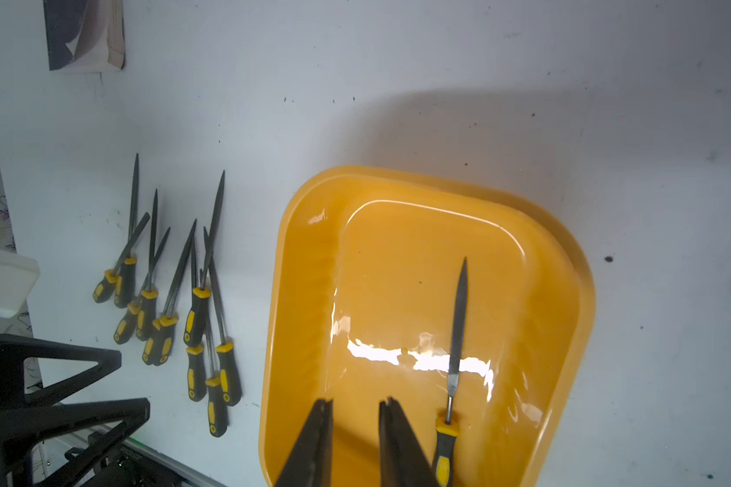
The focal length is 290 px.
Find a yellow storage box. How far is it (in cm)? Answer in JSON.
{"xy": [286, 270], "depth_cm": 19.4}
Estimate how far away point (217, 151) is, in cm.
27.4
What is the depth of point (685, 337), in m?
0.165
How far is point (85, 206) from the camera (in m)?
0.374
